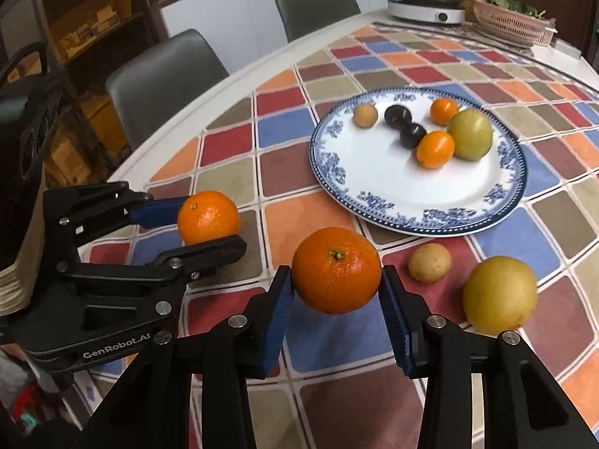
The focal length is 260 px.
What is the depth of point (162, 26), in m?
0.60
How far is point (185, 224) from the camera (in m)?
0.13
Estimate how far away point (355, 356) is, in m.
0.14
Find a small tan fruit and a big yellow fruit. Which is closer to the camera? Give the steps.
Small tan fruit: pixel (429, 262), depth: about 15.2 cm
Big yellow fruit: pixel (499, 295), depth: about 11.4 cm
Comparison: 11.4 < 15.2
Closer: big yellow fruit
